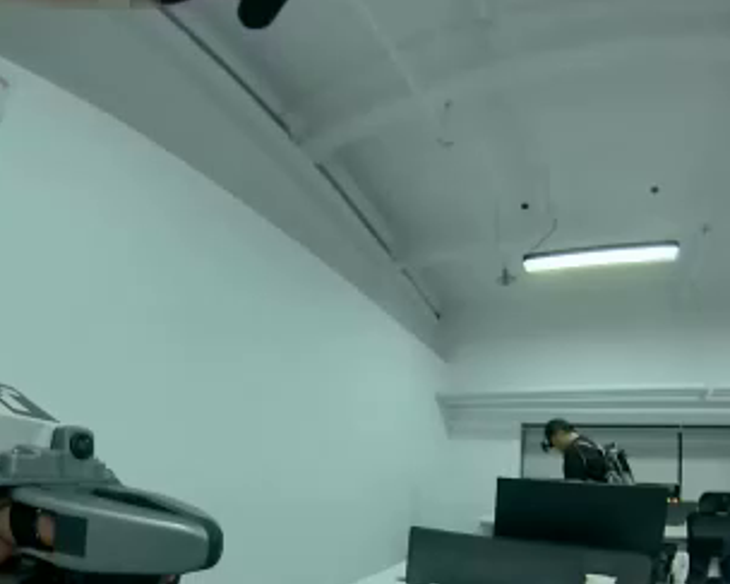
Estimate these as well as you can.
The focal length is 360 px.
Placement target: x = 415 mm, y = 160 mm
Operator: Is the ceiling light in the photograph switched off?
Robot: No, the ceiling light is illuminated.
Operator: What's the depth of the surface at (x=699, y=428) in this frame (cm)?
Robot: Approximately 290 cm.
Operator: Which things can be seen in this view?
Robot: The view includes a gray gripper, a pale wall, a ceiling with a light fixture, dark panels resembling monitors or partitions, a black chair, and a person in dark clothing.
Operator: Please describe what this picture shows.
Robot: The picture shows a room with pale walls and a lit ceiling fixture, with part of a gray gripper in the foreground and a person in dark clothing and a cap standing behind dark panels in the background.
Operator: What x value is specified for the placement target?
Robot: The specified x value is 415 mm.
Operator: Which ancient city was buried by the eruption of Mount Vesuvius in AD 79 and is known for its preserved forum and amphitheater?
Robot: Pompeii
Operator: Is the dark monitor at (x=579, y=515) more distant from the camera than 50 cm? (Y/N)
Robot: Y.
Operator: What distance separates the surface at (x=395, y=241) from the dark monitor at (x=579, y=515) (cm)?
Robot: Approximately 309 cm.
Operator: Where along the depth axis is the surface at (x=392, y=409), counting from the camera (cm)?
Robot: Approximately 289 cm.
